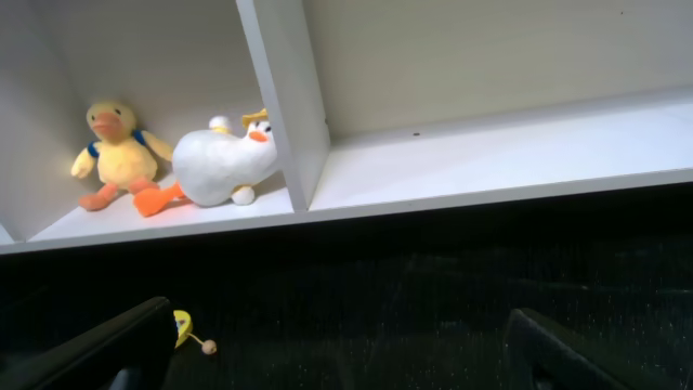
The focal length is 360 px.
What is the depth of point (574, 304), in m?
0.286
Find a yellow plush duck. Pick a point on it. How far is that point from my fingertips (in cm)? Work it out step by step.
Where the fingertips would meet: pixel (345, 307), depth ≈ 9.9 cm
Yellow plush duck: pixel (126, 166), depth ≈ 42.4 cm
Forward = object depth - fingertip depth = 42.4 - 9.9 = 32.5 cm
Right of the fingertips ≈ -26.3 cm
Down from the fingertips ≈ -6.9 cm
Straight-line distance = √(forward² + right² + down²) = √(32.5² + (-26.3)² + (-6.9)²) = 42.4 cm
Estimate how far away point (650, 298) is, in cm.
27.7
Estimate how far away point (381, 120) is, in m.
0.484
